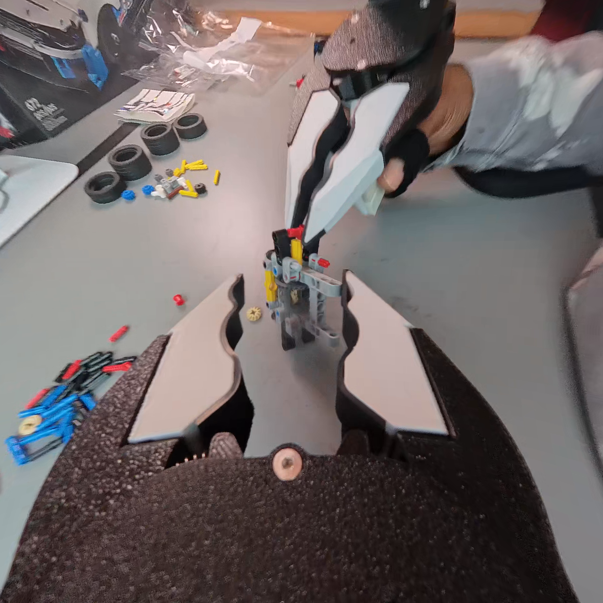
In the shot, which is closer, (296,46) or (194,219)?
(194,219)

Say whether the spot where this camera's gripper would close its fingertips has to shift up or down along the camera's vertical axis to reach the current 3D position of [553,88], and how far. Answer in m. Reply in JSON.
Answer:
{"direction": "up", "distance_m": 0.154}

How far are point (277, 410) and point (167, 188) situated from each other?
282 millimetres

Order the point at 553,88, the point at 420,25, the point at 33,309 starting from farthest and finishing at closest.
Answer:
the point at 33,309
the point at 553,88
the point at 420,25

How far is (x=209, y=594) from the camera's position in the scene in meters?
0.04

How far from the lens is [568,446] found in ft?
0.52

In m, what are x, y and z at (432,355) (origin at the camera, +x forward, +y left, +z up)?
(0.083, -0.043, -0.018)

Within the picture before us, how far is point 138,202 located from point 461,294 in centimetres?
35.9

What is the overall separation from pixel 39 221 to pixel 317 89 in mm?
348

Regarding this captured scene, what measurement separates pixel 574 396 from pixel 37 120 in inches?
27.13

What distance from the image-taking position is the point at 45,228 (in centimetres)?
29.1

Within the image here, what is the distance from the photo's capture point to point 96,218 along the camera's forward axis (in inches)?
11.54

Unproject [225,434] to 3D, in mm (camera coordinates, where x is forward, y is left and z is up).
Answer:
(60, 18, -32)

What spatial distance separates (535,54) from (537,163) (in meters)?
0.09

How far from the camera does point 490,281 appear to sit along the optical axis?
218mm

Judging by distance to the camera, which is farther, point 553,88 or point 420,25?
point 553,88

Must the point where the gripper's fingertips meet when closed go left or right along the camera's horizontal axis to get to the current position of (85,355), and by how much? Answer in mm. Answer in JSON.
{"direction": "left", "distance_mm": 180}

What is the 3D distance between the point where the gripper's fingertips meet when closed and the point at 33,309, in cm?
26.5

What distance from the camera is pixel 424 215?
259mm

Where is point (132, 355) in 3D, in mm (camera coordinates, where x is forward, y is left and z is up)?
(208, 139, -44)

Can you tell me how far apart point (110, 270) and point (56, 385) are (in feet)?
0.37

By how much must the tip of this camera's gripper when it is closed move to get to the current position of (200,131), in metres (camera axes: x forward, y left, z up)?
(0.207, 0.143, 0.227)

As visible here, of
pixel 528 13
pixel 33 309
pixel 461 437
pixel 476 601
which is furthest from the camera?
pixel 528 13

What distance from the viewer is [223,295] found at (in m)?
0.11

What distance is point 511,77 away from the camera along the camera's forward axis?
0.20 meters

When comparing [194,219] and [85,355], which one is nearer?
[85,355]

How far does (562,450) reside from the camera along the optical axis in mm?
158
